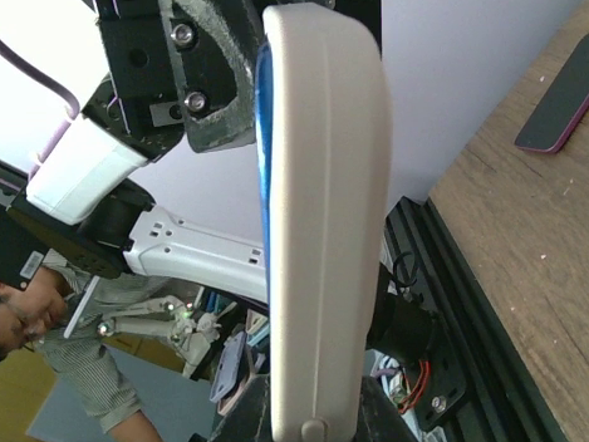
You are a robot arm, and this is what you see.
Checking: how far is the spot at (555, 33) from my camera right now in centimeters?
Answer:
Roughly 60.7 centimeters.
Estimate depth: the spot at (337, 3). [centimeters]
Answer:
Roughly 19.4 centimeters.
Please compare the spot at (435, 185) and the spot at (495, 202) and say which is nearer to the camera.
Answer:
The spot at (495, 202).
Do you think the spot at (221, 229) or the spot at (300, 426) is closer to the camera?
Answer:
The spot at (300, 426).
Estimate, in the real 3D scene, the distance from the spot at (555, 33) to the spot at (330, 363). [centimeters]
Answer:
Roughly 68.2 centimeters.
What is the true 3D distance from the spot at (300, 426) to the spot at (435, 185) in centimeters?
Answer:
Roughly 67.1 centimeters.
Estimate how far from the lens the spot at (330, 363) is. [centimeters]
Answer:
Roughly 6.4 centimeters.
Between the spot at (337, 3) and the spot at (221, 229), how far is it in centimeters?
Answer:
Roughly 67.7 centimeters.
